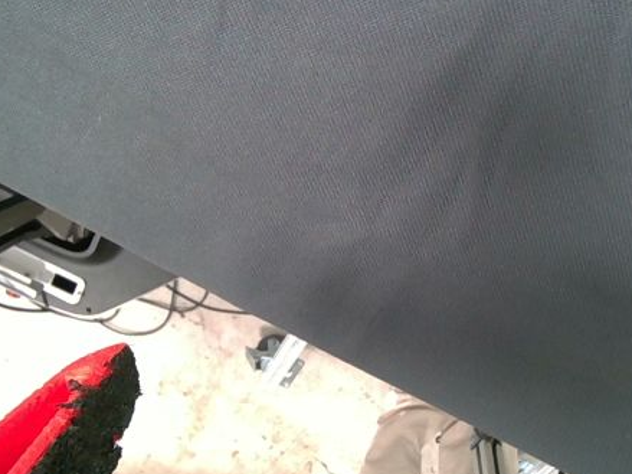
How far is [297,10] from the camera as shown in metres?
0.146

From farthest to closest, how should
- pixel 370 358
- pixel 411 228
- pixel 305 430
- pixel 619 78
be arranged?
pixel 305 430 > pixel 370 358 > pixel 411 228 > pixel 619 78

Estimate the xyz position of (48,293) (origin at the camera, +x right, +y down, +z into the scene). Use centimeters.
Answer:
(-44.1, 9.2, 95.0)

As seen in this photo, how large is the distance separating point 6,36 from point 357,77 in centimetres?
9.9

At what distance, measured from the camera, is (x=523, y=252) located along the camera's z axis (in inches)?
6.68

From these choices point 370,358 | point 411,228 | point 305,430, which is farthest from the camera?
point 305,430

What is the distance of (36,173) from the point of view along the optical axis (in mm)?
181

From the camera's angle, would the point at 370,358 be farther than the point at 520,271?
Yes

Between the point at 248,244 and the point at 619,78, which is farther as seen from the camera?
the point at 248,244

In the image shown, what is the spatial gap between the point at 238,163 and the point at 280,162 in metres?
0.013

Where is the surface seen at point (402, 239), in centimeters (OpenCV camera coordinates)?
(2.7, 0.1, 17.4)

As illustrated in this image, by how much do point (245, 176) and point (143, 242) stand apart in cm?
4.4

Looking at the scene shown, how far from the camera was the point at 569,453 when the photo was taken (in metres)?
0.207

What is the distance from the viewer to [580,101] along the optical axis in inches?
5.73

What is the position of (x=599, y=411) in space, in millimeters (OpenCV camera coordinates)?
(104, 64, 196)

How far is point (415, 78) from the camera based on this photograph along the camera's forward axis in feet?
0.490

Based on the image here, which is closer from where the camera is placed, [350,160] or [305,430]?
[350,160]

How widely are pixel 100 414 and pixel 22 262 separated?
93.2cm

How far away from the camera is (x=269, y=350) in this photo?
130.7cm

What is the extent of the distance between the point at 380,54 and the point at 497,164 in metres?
0.046

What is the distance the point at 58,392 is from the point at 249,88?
0.101 metres

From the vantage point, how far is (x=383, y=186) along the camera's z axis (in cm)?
16.6

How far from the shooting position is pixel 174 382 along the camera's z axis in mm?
1514
